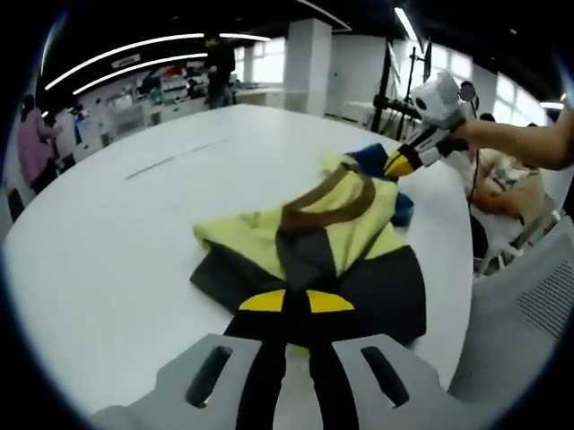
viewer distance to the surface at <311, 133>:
0.503 m
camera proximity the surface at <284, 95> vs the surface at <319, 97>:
the surface at <284, 95>
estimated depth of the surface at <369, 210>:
0.199 m
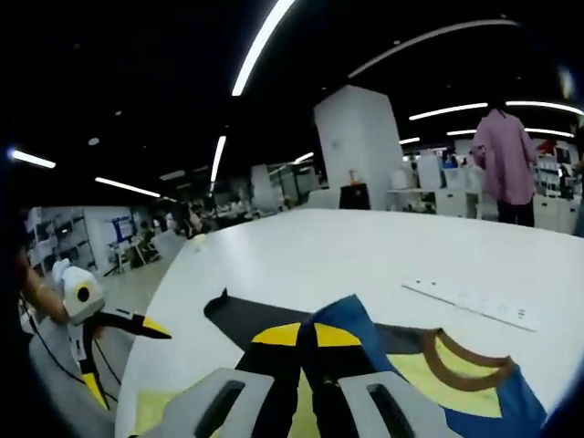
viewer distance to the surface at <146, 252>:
4.202 m
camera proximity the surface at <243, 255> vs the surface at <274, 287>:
the surface at <274, 287>
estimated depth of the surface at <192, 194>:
4.995 m
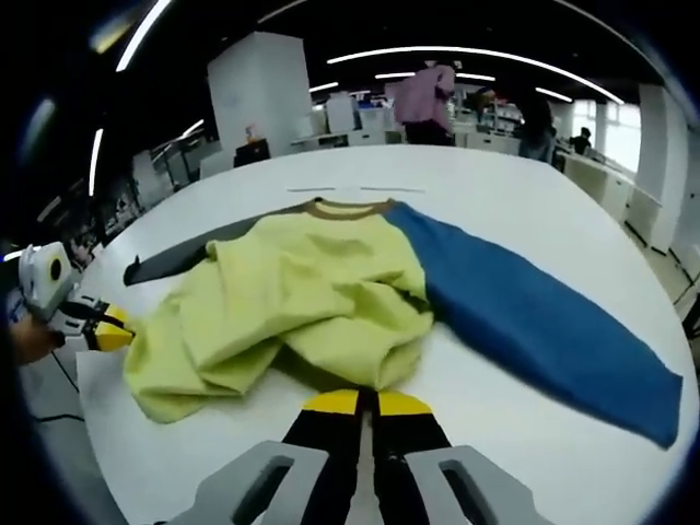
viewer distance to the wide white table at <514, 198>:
0.317 m
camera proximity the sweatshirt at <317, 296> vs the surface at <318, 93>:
the sweatshirt at <317, 296>
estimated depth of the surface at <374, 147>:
0.826 m
